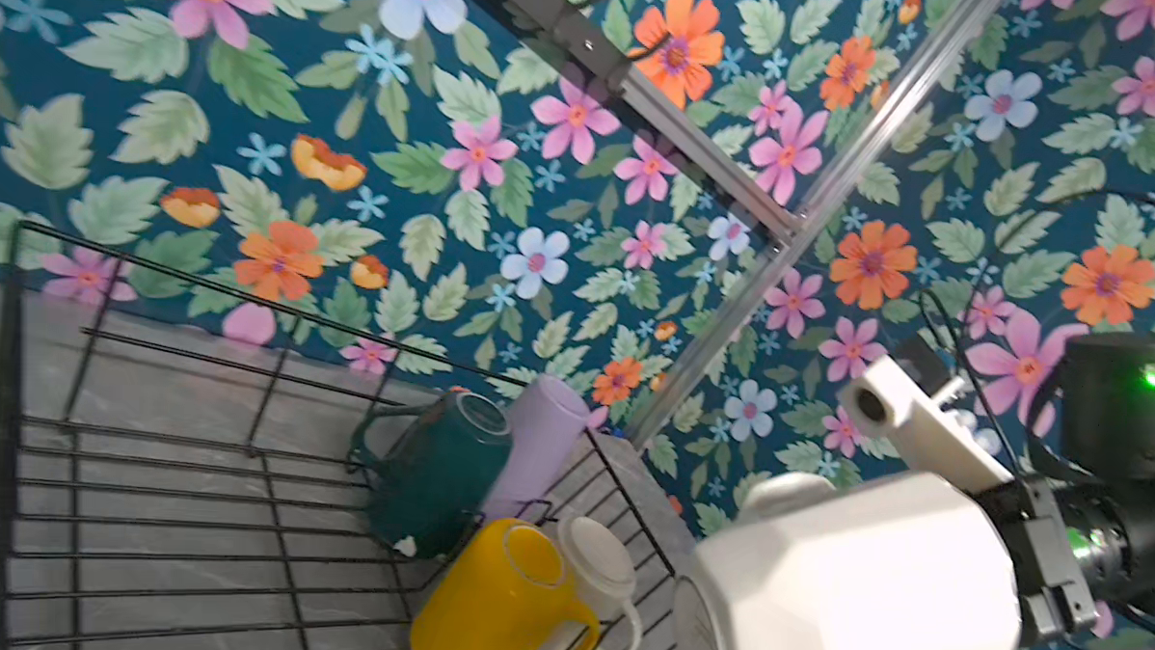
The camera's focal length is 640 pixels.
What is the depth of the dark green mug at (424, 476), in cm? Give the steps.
Physical size ≈ 11.3 cm
Edges: (369, 489), (506, 459)
Apparent size = √((506 − 369)² + (489 − 459)²) = 140 px
Distance from the camera = focal length × physical size ÷ apparent size = 640 × 11.3 ÷ 140 = 51.7 cm
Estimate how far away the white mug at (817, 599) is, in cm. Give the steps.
Physical size ≈ 12.4 cm
Edges: (678, 640), (1002, 545)
Apparent size = √((1002 − 678)² + (640 − 545)²) = 338 px
Distance from the camera = focal length × physical size ÷ apparent size = 640 × 12.4 ÷ 338 = 23.5 cm
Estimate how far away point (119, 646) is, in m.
0.35
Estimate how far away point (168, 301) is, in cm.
57.5
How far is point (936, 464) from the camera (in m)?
0.33
